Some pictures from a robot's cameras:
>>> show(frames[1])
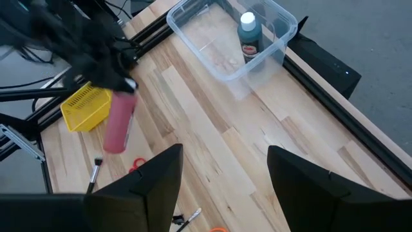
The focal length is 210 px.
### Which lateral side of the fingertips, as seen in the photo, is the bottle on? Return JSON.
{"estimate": "left"}

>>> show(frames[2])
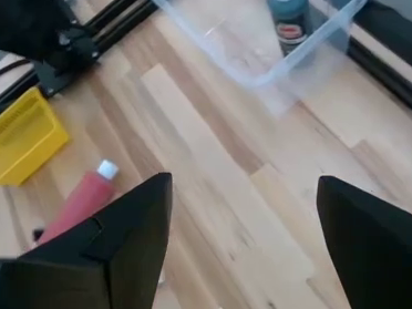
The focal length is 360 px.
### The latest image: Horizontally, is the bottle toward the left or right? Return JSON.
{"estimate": "right"}

